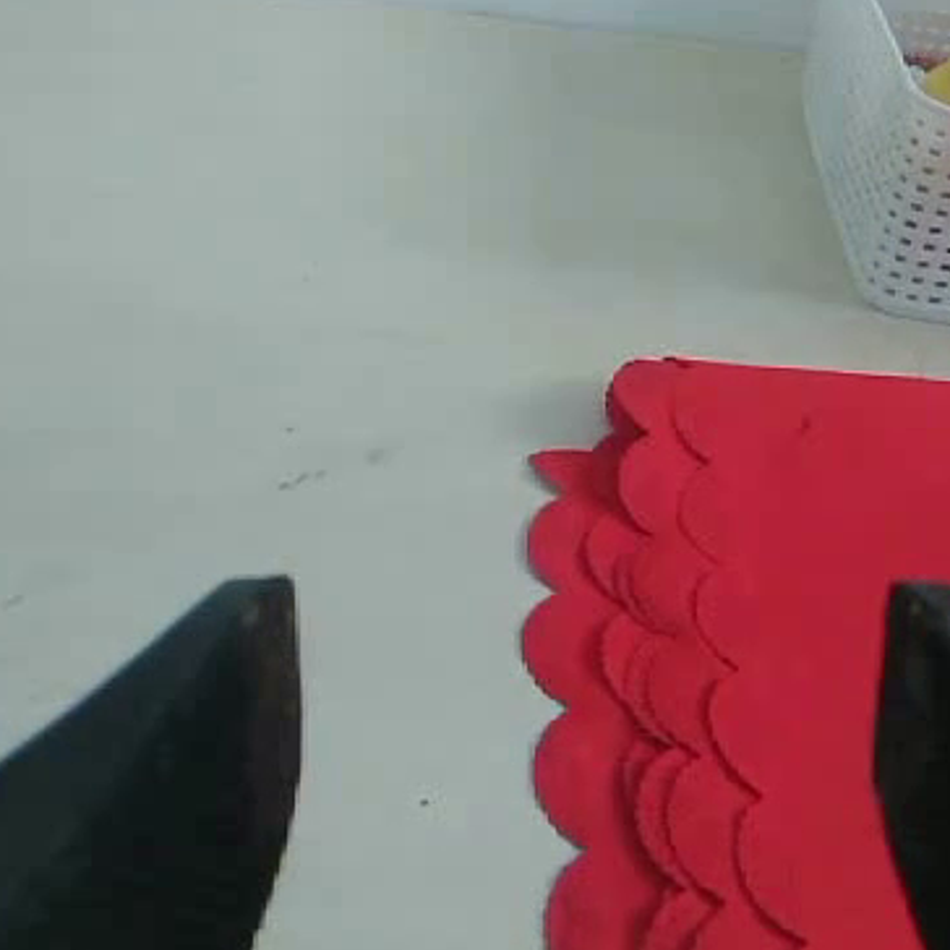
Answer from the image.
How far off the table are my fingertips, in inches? The tips are 6.7 inches up.
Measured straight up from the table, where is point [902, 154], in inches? Its height is 2.6 inches.
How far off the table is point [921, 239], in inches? It's 1.4 inches up.
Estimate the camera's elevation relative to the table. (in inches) It's 10.4 inches up.
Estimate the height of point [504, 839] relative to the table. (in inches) It's 0.0 inches up.
